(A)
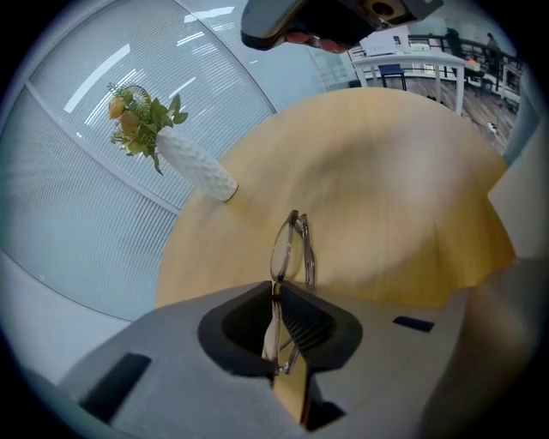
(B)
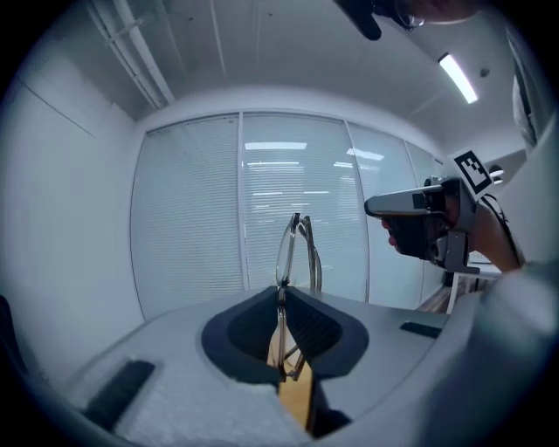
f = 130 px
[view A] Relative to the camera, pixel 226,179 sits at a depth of 28 cm.
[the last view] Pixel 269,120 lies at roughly 104 cm from the camera.
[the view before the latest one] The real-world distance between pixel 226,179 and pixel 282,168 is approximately 13 cm.
